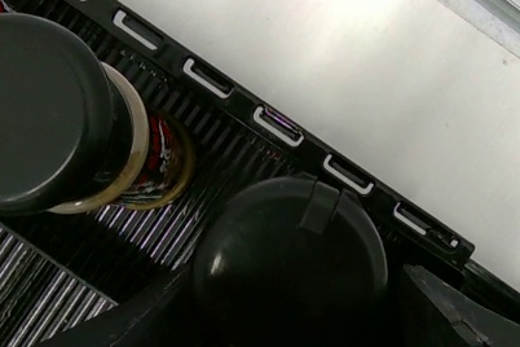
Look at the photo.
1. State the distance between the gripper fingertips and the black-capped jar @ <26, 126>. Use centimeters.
around 8.2 cm
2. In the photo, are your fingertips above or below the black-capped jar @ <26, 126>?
below
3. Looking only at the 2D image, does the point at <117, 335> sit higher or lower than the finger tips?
lower
